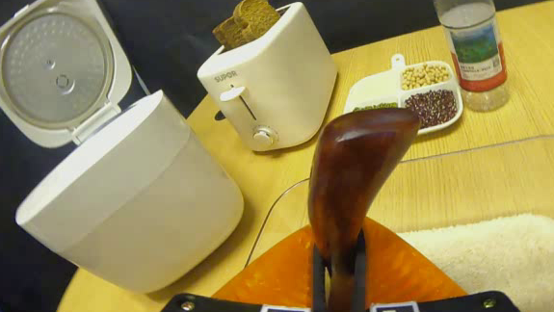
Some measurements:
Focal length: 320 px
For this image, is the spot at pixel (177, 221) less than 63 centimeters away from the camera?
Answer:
yes
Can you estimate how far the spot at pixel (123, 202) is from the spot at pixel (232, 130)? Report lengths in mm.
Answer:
367 millimeters
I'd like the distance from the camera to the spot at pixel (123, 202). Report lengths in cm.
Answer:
Roughly 25 centimeters from the viewpoint.
